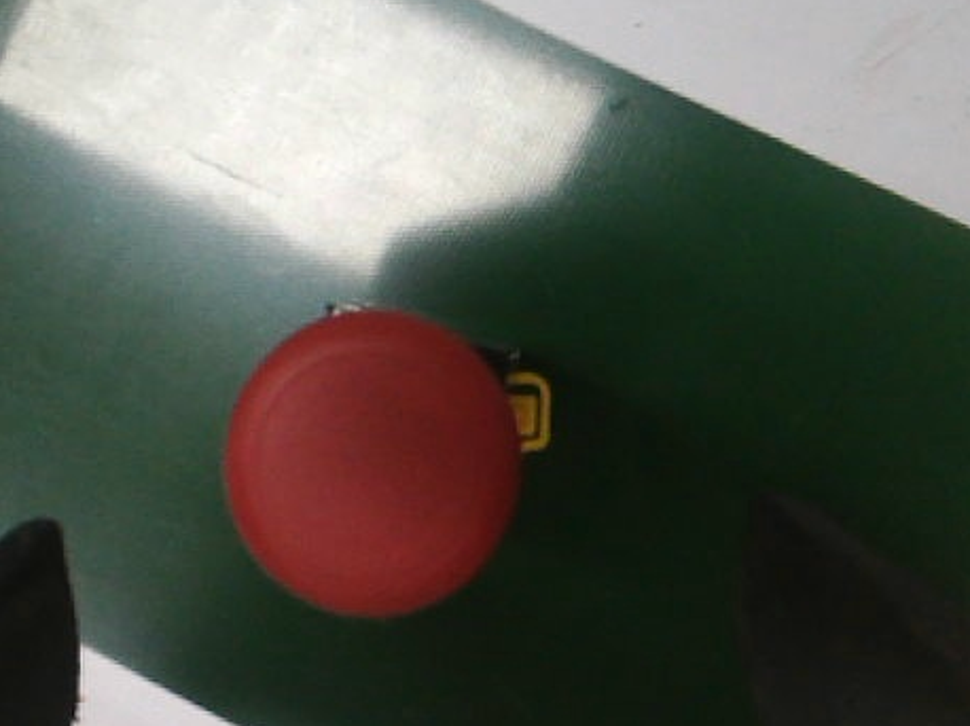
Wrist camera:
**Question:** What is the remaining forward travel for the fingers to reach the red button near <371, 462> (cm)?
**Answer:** ~1.2 cm

